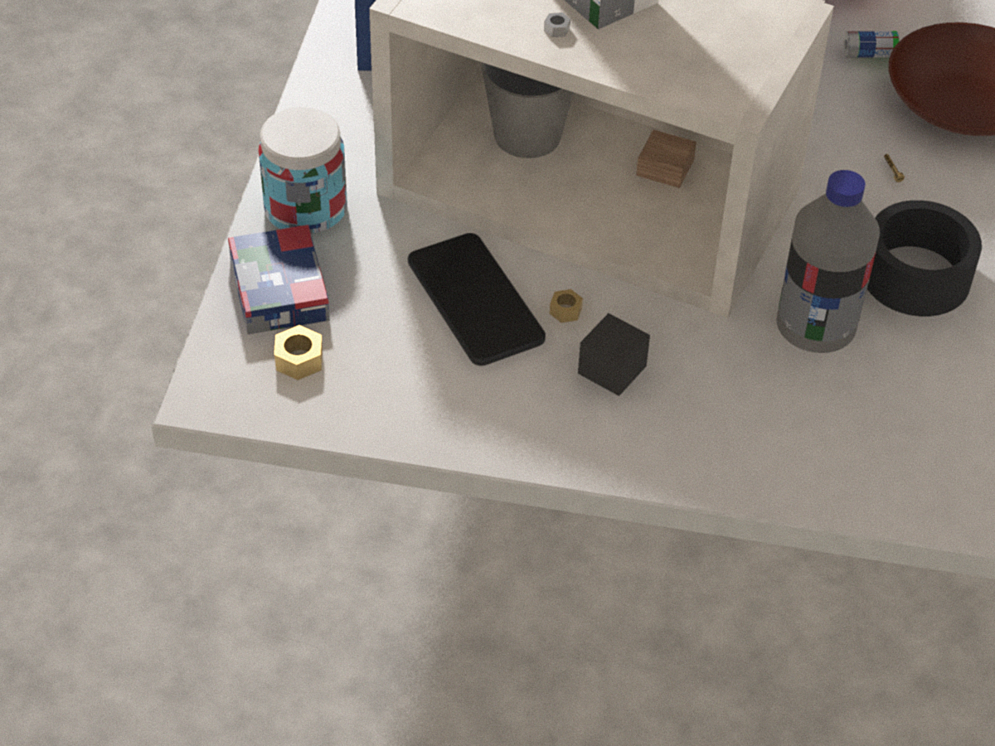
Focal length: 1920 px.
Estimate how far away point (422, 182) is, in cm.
175.5
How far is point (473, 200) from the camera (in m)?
1.74
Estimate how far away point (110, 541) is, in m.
2.48
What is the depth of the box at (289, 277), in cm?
164.9
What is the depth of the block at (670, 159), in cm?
176.6
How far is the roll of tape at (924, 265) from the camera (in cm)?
177.1
